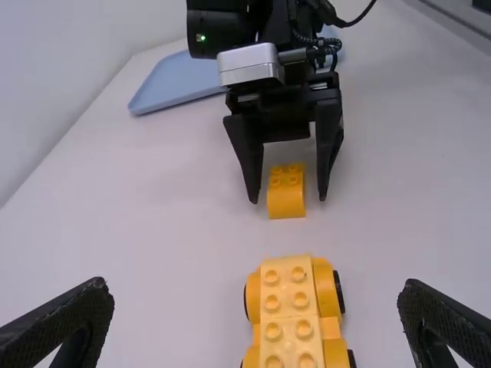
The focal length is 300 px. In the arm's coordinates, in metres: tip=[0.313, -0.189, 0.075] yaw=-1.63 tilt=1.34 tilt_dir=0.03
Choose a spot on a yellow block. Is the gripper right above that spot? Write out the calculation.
Yellow block: pixel (285, 189)
Spot straight below the gripper: below the picture
Gap right in the picture ~ 0.000 m
Gap up in the picture ~ 0.142 m
Picture right, in the arm's axes = (cos(yaw), sin(yaw)) = (cos(-1.63), sin(-1.63)) = (-0.059, -0.998)
Picture up, in the arm's axes = (-sin(yaw), cos(yaw)) = (0.998, -0.059)
Move = gap right * picture right + gap up * picture up = 0.000 * (-0.059, -0.998) + 0.142 * (0.998, -0.059) = (0.142, -0.008) m
Goal = tip + move = (0.313, -0.189) + (0.142, -0.008) = (0.455, -0.197) m
Distance to move = sqrt(0.142**2 + (-0.008)**2) = 0.142 m
Lined up (within 0.02 m)? 0.142 >= 0.02, so no
